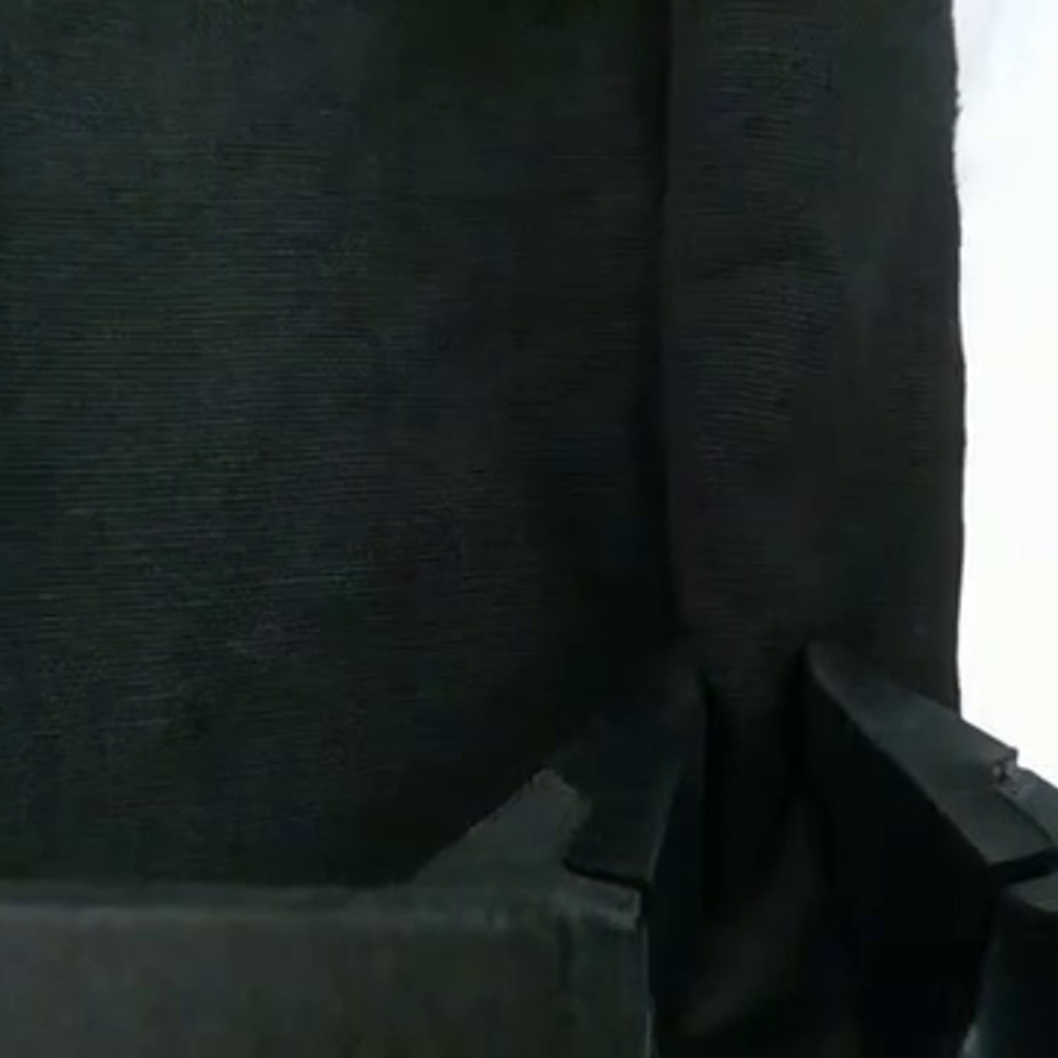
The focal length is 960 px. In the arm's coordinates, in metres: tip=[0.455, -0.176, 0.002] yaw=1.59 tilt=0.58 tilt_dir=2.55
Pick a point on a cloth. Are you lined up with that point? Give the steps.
Cloth: pixel (745, 736)
Spot straight below the gripper: (745, 704)
Gap right in the picture ~ -0.005 m
Gap up in the picture ~ -0.003 m
Picture right, in the arm's axes = (cos(yaw), sin(yaw)) = (cos(1.59), sin(1.59)) = (-0.019, 1.000)
Picture up, in the arm's axes = (-sin(yaw), cos(yaw)) = (-1.000, -0.019)
Move = gap right * picture right + gap up * picture up = -0.005 * (-0.019, 1.000) + (-0.003) * (-1.000, -0.019) = (0.003, -0.005) m
New position = tip + move = (0.455, -0.176) + (0.003, -0.005) = (0.458, -0.181) m
Length of the move = sqrt(0.003**2 + (-0.005)**2) = 0.006 m
Lined up (within 0.02 m)? 0.006 < 0.02, so yes
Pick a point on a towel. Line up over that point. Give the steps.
Towel: pixel (739, 662)
Spot straight below the gripper: (745, 704)
Gap right in the picture ~ -0.005 m
Gap up in the picture ~ 0.005 m
Picture right, in the arm's axes = (cos(yaw), sin(yaw)) = (cos(1.59), sin(1.59)) = (-0.019, 1.000)
Picture up, in the arm's axes = (-sin(yaw), cos(yaw)) = (-1.000, -0.019)
Move = gap right * picture right + gap up * picture up = -0.005 * (-0.019, 1.000) + 0.005 * (-1.000, -0.019) = (-0.005, -0.005) m
New position = tip + move = (0.455, -0.176) + (-0.005, -0.005) = (0.450, -0.181) m
Length of the move = sqrt((-0.005)**2 + (-0.005)**2) = 0.007 m
Lined up to begin with (within 0.02 m)? 0.007 < 0.02, so yes
